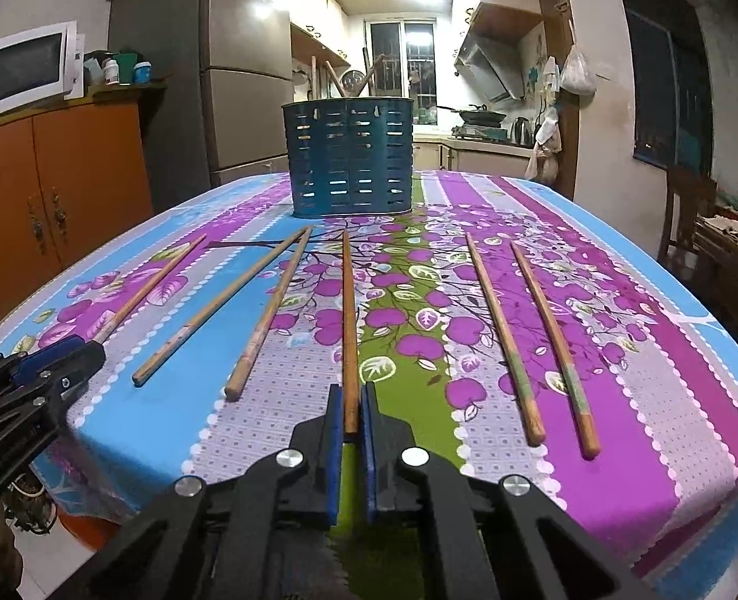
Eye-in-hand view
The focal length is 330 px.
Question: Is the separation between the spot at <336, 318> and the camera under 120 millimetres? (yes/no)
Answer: no

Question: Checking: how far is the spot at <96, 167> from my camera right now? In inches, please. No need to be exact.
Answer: about 25 inches

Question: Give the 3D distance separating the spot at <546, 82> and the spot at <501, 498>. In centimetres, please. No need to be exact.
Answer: about 183 centimetres

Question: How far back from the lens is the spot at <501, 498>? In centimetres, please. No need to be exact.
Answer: about 6 centimetres

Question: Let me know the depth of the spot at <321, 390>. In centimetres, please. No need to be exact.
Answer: about 14 centimetres

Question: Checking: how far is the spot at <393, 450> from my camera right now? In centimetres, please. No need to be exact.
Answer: about 8 centimetres

